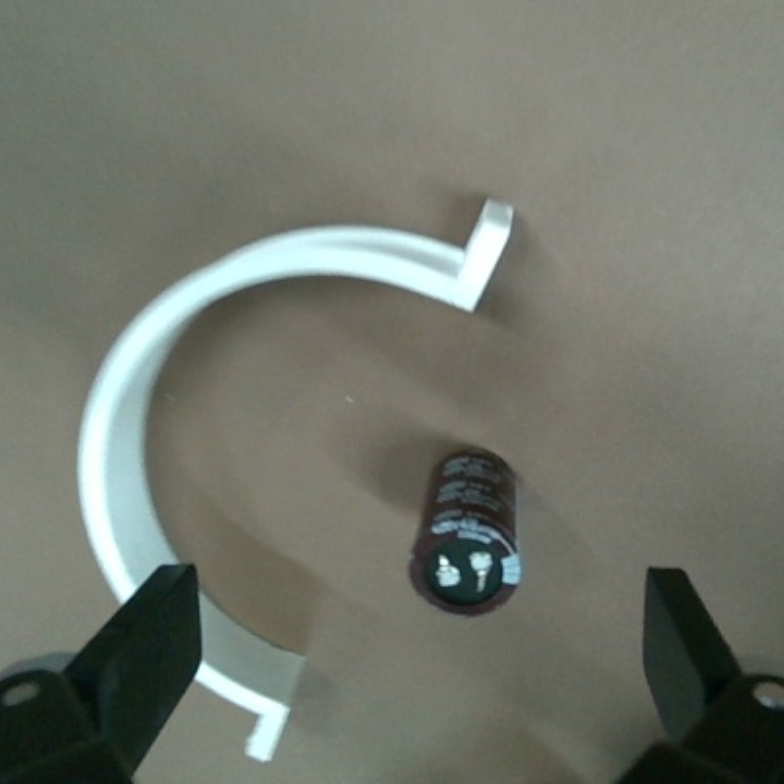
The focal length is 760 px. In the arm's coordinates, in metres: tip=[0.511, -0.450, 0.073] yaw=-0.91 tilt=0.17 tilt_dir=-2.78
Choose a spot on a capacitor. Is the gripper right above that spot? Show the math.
Capacitor: at (468, 528)
Going straight down, the gripper lands at: (435, 535)
Error right in the image ≈ 0.008 m
Error up in the image ≈ 0.002 m
Image right, in the arm's axes = (cos(yaw), sin(yaw)) = (cos(-0.91), sin(-0.91)) = (0.614, -0.790)
Image up, in the arm's axes = (-sin(yaw), cos(yaw)) = (0.790, 0.614)
Move = error right × image right + error up × image up = 0.008 × (0.614, -0.790) + 0.002 × (0.790, 0.614) = (0.006, -0.005) m
Goal = tip + move = (0.511, -0.450) + (0.006, -0.005) = (0.517, -0.455) m
Distance to move = √(0.006² + (-0.005)²) = 0.008 m
Lined up (within 0.02 m)? 0.008 < 0.02, so yes
